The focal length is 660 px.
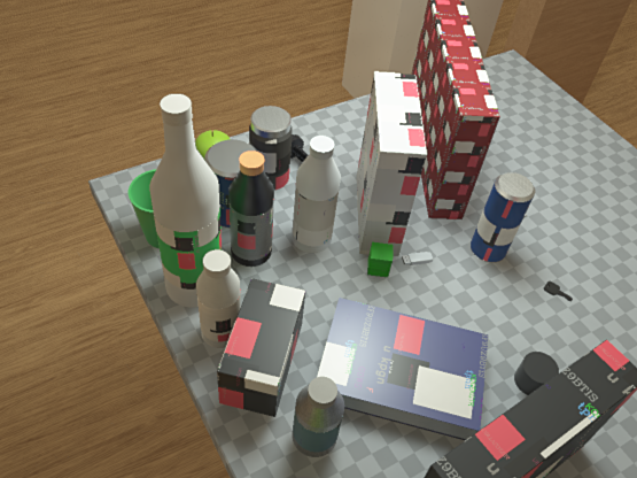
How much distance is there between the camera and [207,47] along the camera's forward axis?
248.4cm

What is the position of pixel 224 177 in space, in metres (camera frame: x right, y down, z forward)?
(-0.124, -0.081, 0.865)

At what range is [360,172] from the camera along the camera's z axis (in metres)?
0.976

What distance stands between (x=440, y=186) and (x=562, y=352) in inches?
10.87

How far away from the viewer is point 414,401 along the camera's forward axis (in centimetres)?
75.8

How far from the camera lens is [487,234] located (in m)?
0.905

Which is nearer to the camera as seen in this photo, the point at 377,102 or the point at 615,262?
the point at 377,102

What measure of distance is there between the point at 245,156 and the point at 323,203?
125 mm

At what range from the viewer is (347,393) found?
0.757m

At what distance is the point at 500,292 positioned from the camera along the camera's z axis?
91.1 centimetres

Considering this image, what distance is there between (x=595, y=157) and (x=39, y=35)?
2.114m

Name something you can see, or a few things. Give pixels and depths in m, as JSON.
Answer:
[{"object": "jar", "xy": [272, 141], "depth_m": 0.920}, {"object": "block", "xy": [380, 260], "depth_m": 0.884}, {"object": "box", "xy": [261, 347], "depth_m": 0.737}, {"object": "plug", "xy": [417, 259], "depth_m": 0.926}]

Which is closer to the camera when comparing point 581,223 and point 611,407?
point 611,407

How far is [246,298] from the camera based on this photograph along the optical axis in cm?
77.8

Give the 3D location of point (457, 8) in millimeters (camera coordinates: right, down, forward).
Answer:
(212, -352, 1006)

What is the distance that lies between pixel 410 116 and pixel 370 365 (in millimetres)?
314

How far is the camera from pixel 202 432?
1511 millimetres

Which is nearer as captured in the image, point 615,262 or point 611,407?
point 611,407
